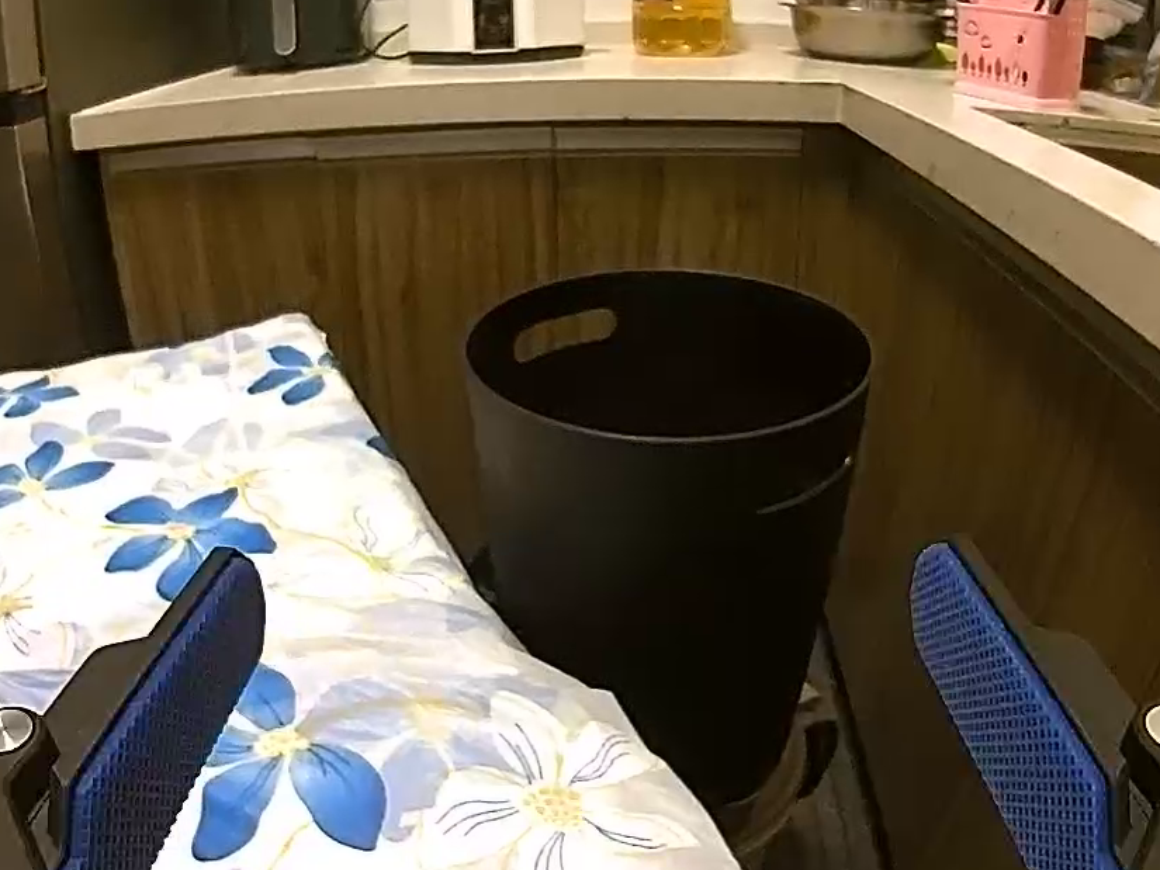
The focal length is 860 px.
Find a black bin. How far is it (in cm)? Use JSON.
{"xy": [671, 470], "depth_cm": 37.1}
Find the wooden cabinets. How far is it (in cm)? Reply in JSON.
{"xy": [460, 245], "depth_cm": 104.5}
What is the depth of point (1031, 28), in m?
0.809
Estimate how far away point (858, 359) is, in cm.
46.6
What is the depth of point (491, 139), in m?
0.999
